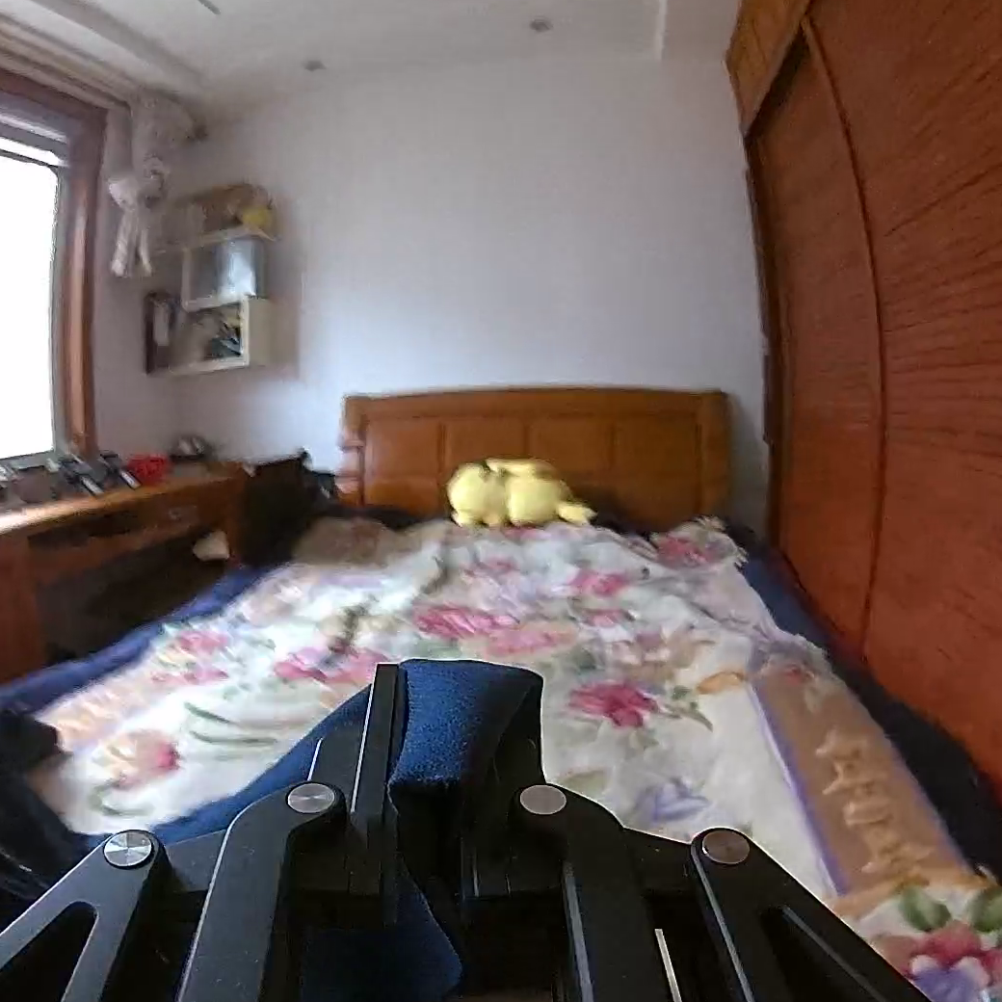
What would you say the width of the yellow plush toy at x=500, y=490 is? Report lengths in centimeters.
19 centimeters
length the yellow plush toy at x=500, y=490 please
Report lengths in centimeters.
36 centimeters
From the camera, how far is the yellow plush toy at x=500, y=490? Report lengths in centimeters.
175 centimeters
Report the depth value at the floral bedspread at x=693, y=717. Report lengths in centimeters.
69 centimeters
